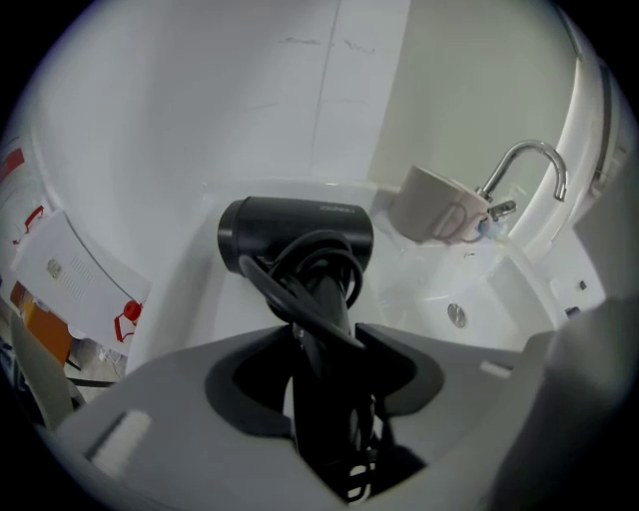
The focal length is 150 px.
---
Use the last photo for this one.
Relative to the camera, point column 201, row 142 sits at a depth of six inches.
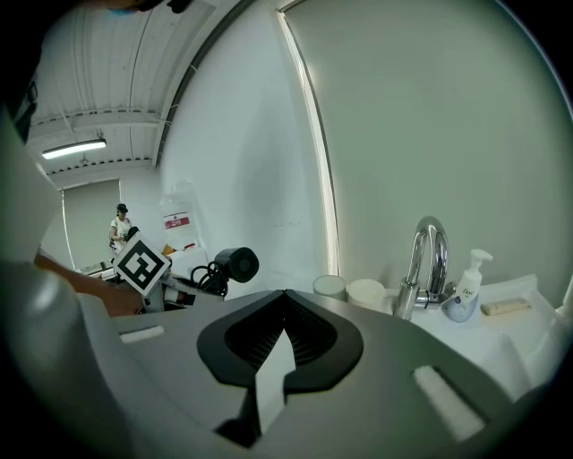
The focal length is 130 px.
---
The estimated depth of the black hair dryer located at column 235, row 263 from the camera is ten inches.
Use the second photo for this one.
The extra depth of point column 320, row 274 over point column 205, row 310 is fourteen inches.
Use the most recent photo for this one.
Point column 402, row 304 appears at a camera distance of nine inches.
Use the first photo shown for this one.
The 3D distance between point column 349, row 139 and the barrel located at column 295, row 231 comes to seven inches.
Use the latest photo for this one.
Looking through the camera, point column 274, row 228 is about nineteen inches away.
